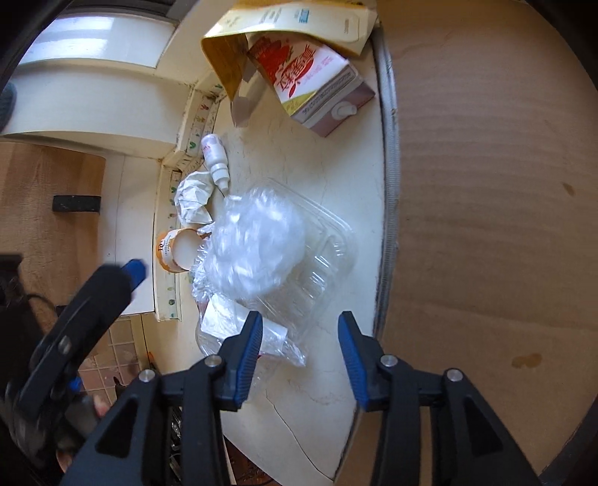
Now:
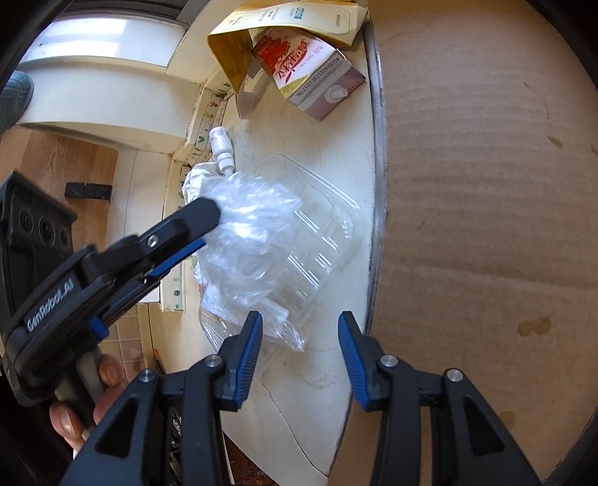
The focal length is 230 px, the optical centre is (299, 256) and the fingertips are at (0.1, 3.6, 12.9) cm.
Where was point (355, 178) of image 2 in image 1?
[363, 205]
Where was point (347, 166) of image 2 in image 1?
[355, 191]
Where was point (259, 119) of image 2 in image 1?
[256, 128]
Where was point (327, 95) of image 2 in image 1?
[334, 111]
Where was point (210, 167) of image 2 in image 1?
[203, 177]
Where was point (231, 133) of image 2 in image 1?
[224, 141]
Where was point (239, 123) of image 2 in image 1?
[232, 130]
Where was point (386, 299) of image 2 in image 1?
[393, 334]
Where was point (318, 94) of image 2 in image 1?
[324, 111]
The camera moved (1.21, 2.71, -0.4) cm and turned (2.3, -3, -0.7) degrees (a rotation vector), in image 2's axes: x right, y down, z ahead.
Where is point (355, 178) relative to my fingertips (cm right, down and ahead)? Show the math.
Same point in image 1: (363, 205)
Lens distortion: too large to triangulate
Depth by eye ≈ 14.4 cm
Right of the camera ≈ 3.7 cm
Down from the camera ≈ -5.2 cm
Offset = (right, down, depth) − fingertips = (3.7, -5.2, 14.4) − (0.1, 3.6, 12.9) = (3.6, -8.8, 1.5) cm
Between the fingers? no
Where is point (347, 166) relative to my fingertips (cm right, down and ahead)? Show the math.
Same point in image 1: (355, 191)
Lens distortion: too large to triangulate
Depth by eye ≈ 14.8 cm
Right of the camera ≈ 3.3 cm
Down from the camera ≈ -6.2 cm
Offset = (right, down, depth) − fingertips = (3.3, -6.2, 14.8) − (0.1, 3.6, 12.9) = (3.2, -9.8, 1.9) cm
Between the fingers? no
